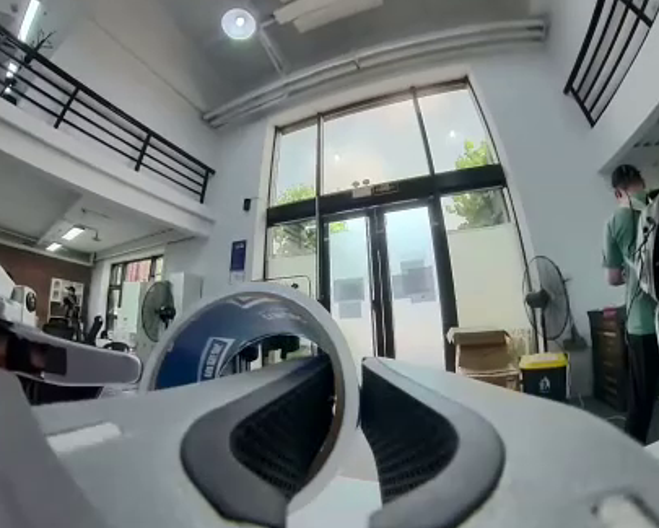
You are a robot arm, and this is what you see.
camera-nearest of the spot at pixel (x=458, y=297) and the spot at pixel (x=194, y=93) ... the spot at pixel (x=458, y=297)
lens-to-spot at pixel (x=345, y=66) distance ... 3.07 m
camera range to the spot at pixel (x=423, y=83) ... 3.09 m
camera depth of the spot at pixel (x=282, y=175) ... 3.89 m
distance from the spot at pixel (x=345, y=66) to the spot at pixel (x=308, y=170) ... 1.76 m
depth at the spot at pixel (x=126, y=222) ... 3.78 m
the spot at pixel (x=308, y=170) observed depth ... 3.68 m
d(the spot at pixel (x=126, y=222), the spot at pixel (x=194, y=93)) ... 2.65 m
